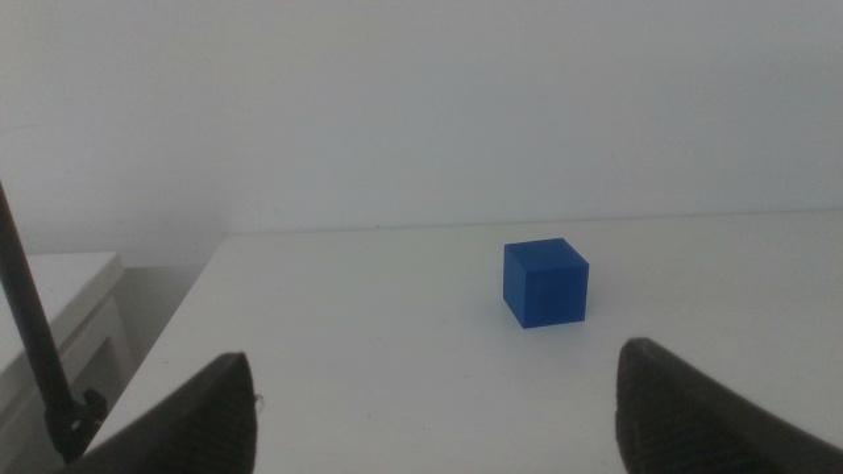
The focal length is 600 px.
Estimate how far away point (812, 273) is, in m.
0.527
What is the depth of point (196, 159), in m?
0.615
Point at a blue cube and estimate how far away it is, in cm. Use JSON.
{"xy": [545, 269], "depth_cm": 44.4}
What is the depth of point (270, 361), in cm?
44.2
